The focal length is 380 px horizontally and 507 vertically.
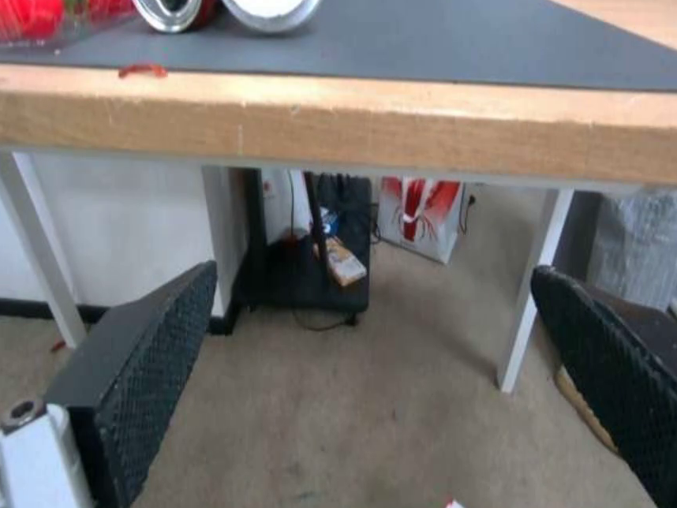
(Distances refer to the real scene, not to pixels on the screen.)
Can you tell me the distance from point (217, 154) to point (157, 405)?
0.116 m

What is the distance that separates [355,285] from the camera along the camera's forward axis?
46.65 inches

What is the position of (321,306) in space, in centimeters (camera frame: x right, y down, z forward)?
(-5.0, 11.8, 114.2)

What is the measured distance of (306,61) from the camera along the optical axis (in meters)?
0.216

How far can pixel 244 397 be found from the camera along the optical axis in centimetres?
98.4

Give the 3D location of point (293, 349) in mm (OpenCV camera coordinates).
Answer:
(-128, 207, 1099)

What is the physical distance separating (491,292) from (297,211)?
0.689 m

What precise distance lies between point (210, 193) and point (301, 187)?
306 mm

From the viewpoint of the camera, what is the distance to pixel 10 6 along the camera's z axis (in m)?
0.216

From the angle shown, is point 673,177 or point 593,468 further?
point 593,468

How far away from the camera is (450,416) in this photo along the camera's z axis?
956 mm

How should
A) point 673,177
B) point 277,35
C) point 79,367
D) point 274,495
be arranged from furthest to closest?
point 274,495
point 277,35
point 673,177
point 79,367

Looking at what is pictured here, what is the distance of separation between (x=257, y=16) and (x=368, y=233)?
1.139 meters

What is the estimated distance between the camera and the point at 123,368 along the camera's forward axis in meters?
0.072

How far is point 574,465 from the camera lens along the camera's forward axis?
2.833 feet

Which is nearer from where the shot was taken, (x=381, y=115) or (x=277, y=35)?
(x=381, y=115)

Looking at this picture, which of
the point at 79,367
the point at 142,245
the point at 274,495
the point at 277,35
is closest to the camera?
the point at 79,367

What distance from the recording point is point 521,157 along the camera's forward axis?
160 millimetres

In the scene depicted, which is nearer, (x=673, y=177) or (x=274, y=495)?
(x=673, y=177)

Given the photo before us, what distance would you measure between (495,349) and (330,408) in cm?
51.5

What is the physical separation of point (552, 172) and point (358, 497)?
774 mm

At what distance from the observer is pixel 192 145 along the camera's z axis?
0.180 metres

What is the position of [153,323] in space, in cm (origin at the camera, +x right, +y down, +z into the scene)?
(-4.0, 1.1, 8.2)
